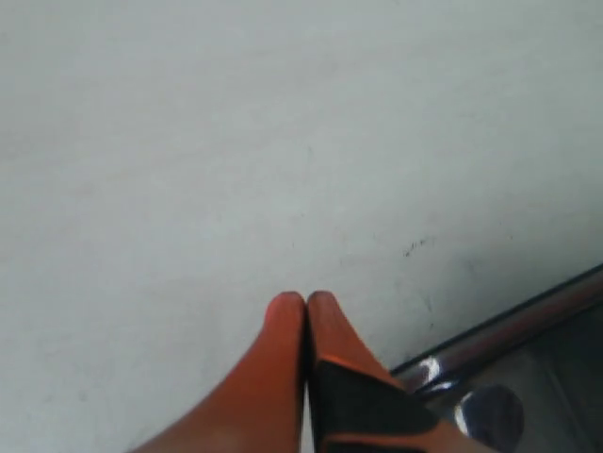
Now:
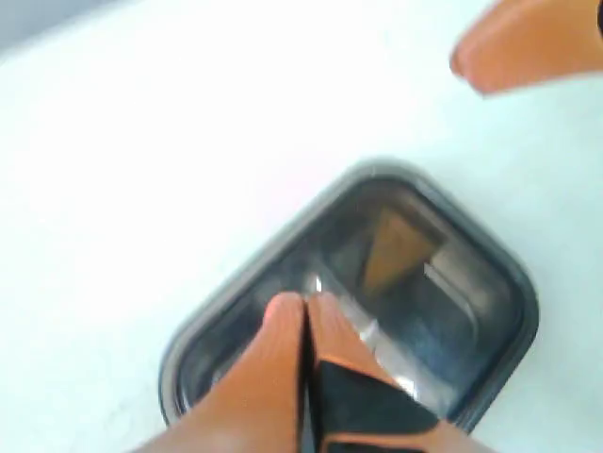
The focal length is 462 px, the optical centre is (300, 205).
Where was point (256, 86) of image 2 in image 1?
[538, 22]
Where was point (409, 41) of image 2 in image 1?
out of view
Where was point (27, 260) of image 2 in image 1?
[156, 174]
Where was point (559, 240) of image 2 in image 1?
out of view
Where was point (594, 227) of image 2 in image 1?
out of view
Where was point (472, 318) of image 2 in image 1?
out of view
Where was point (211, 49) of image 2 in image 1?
out of view
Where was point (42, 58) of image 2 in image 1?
out of view
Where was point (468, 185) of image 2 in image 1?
out of view
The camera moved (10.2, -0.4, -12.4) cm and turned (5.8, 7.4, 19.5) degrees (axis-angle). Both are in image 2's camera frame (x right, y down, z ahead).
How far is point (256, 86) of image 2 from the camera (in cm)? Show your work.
Match in image 1: (538, 22)
Lens distortion: small
Corrected for the turn = (538, 22) rotated by (-5.8, -7.4, -19.5) degrees = (401, 28)
Disparity in x = 401 − 256 = 145 px
Pixels from centre = 401 − 300 = 101 px
Depth = (focal length × move right − pixels from centre × move ahead) ÷ disparity = (462 × 10.2 − 101 × (-12.4)) ÷ 145 = (4712.4 − (-1252.4)) ÷ 145 = 5964.8 ÷ 145 = 41.1 cm
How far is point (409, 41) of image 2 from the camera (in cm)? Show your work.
Match in image 1: out of view, so can't triangulate
Depth ≈ 45.0 cm
